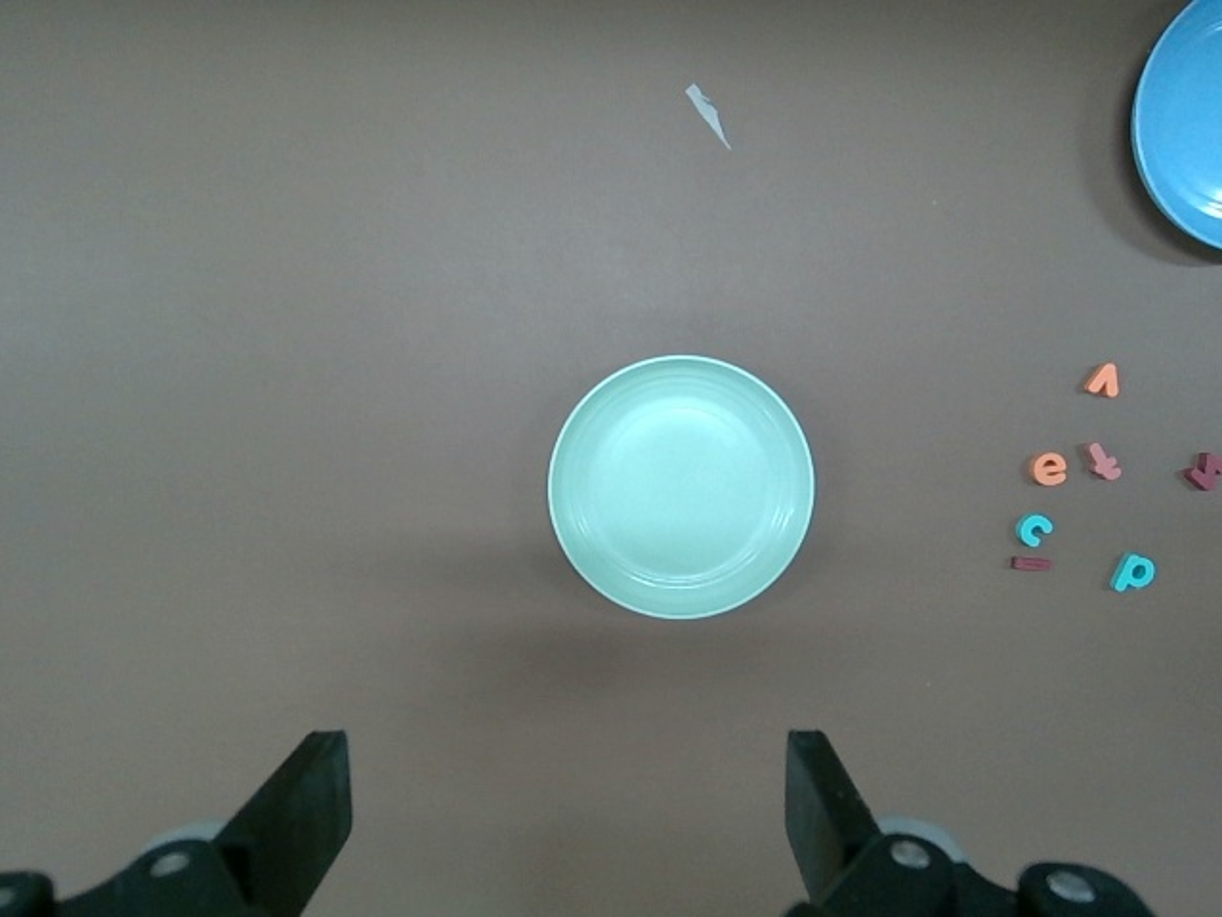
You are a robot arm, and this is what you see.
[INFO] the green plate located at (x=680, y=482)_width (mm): 197
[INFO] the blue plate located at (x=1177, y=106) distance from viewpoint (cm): 53.7
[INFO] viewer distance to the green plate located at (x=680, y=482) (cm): 57.0
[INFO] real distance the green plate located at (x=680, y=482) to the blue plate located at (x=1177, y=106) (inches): 17.9
